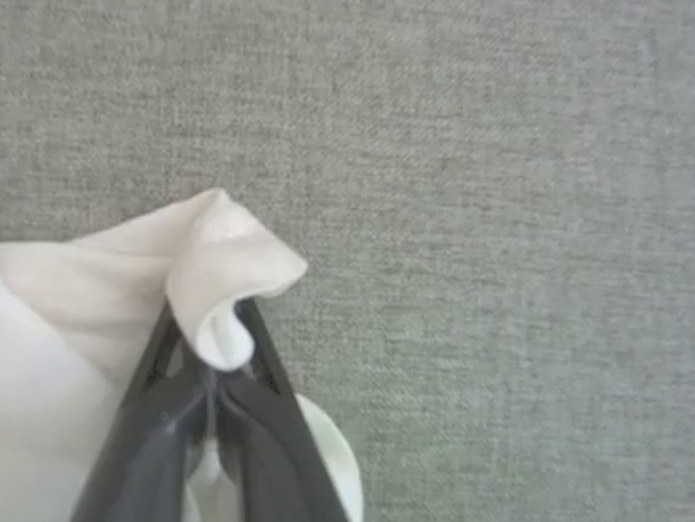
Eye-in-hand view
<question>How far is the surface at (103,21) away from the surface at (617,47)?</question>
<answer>9.4 cm</answer>
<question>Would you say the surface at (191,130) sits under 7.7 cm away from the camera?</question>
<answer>No</answer>
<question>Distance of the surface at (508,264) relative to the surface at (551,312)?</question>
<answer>1.2 cm</answer>
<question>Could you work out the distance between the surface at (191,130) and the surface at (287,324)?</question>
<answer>3.7 cm</answer>
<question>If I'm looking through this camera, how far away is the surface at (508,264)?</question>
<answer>11.8 cm</answer>
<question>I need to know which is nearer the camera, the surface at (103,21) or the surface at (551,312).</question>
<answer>The surface at (103,21)</answer>
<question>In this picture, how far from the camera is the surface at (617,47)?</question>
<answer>12.5 cm</answer>
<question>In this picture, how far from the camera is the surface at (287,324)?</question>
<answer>10.6 cm</answer>
